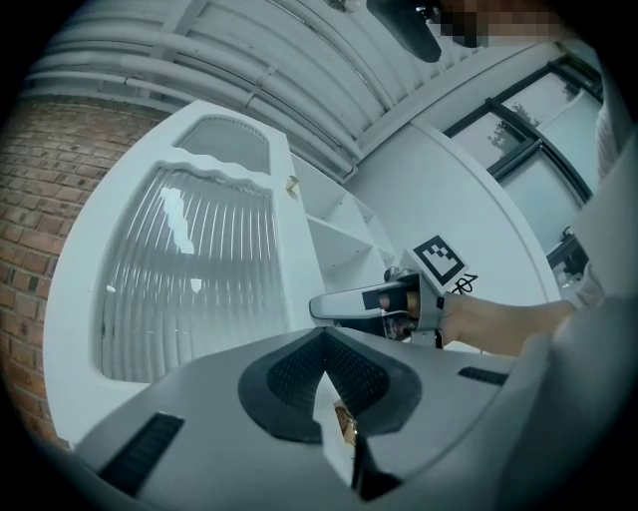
Check which of point (244, 259) and point (339, 164) is farther from the camera.

Point (339, 164) is the farther one.

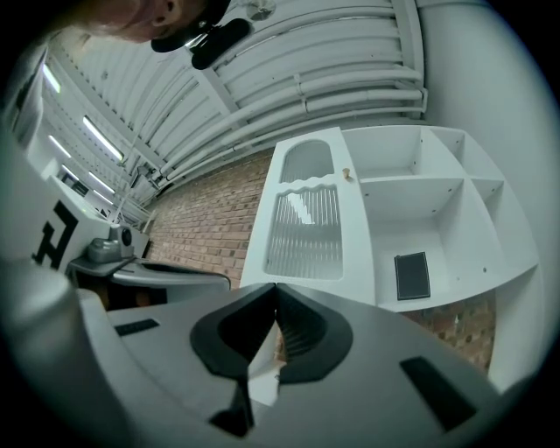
Check which of point (227, 196) and point (311, 192) is farther from the camera.

Point (227, 196) is the farther one.

